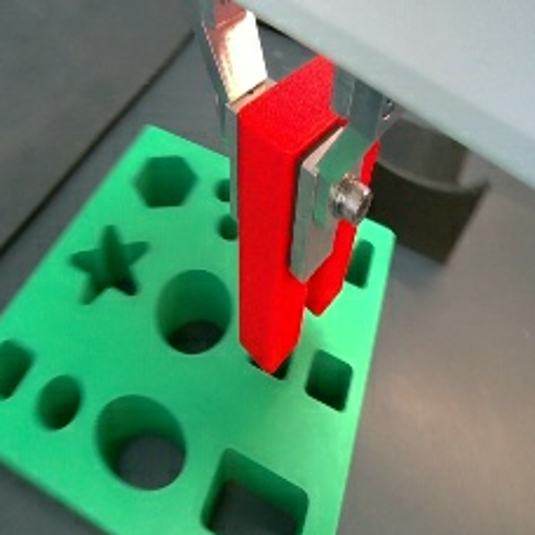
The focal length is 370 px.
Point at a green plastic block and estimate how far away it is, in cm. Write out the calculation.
Position in the image: (120, 383)
Opposite edges: (23, 292), (354, 438)
Size in the image = √((354 - 23)² + (438 - 292)²) = 362 px
True size ≈ 22.8 cm
Depth = focal length · true size / size in the image = 370 · 22.8 / 362 = 23.3 cm
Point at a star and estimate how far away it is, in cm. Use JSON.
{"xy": [109, 263], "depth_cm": 28.8}
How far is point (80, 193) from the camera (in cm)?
36.1
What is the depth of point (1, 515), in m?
0.232
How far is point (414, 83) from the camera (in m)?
0.069
